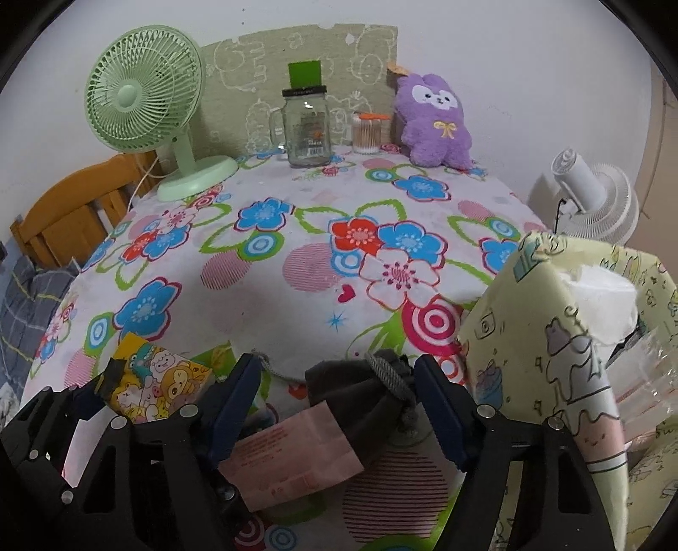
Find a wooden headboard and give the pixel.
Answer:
(63, 211)

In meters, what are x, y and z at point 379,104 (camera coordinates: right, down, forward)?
(0.088, -0.389, 0.442)

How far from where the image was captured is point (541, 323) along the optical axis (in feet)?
0.252

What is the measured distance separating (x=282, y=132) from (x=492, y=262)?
0.481m

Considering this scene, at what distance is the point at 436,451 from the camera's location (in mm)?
121

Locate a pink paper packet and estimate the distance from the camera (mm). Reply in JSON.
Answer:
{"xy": [288, 462], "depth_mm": 100}

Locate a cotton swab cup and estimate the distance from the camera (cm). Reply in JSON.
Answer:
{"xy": [366, 133], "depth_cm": 42.0}

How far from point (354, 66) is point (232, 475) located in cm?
61.3

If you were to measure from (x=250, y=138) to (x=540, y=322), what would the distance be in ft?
1.941

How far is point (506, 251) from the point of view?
23.9cm

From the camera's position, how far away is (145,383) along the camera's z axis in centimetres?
10.4

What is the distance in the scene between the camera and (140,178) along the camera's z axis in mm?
452

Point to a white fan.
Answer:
[593,198]

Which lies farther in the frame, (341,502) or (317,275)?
(317,275)

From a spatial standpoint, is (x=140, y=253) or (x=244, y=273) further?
(x=140, y=253)

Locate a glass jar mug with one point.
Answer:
(307, 126)

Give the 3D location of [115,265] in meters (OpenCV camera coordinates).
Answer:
(-0.298, -0.034, 0.258)

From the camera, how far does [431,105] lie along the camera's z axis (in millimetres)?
352

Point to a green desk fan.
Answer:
(140,97)

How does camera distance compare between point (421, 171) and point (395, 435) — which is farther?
point (421, 171)

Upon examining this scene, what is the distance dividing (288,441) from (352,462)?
0.031 m

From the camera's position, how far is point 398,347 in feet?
0.563

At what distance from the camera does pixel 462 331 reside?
0.151 metres
